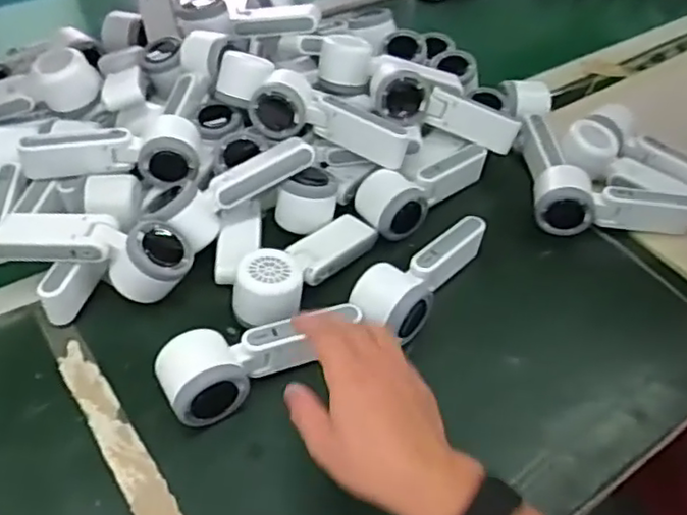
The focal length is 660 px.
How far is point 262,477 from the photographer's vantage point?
1.650 ft

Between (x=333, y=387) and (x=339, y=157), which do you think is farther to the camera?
(x=339, y=157)

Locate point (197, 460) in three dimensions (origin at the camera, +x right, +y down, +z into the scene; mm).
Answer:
(-113, 156, 510)

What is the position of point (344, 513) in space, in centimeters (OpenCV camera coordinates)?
(0.0, 18.4, 47.6)

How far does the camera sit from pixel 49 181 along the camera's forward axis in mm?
651

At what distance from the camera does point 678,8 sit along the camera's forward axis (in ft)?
3.706

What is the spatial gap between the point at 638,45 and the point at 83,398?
2.932ft

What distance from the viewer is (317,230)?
0.635 m

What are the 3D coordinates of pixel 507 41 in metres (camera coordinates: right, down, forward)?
(0.291, -0.385, 1.177)

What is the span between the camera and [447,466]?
38.6 centimetres

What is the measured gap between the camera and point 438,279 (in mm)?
616

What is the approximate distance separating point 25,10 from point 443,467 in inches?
53.15

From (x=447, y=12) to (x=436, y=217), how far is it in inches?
22.03

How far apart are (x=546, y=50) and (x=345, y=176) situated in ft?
2.281

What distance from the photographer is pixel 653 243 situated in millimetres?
704

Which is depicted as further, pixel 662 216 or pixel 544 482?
pixel 662 216

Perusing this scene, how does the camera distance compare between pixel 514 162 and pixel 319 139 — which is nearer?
pixel 319 139

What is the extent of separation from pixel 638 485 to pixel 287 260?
944 millimetres

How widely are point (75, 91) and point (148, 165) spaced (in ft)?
0.440

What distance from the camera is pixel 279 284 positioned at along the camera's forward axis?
1.813 ft

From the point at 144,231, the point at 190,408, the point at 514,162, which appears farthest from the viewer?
the point at 514,162

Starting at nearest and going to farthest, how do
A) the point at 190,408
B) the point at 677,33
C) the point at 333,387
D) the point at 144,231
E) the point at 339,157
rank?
the point at 333,387 → the point at 190,408 → the point at 144,231 → the point at 339,157 → the point at 677,33

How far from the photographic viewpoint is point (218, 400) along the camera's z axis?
1.649 ft
